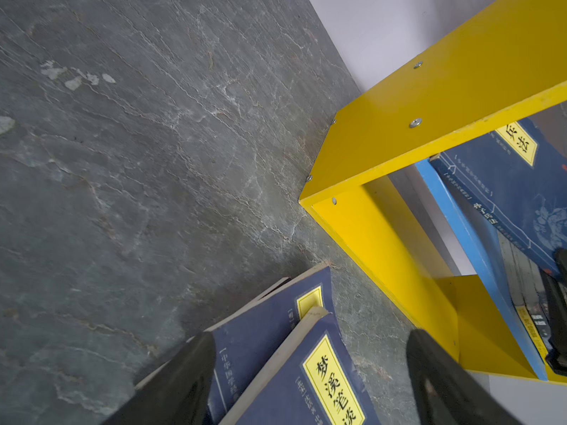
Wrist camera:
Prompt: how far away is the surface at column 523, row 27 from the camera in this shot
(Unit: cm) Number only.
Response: 17.7

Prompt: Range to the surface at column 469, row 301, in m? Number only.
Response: 0.508

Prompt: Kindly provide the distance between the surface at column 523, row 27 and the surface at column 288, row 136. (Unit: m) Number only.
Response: 0.234

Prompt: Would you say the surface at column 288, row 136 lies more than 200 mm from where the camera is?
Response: yep

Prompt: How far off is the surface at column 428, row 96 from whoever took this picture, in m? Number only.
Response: 0.215

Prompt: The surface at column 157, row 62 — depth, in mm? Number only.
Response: 215

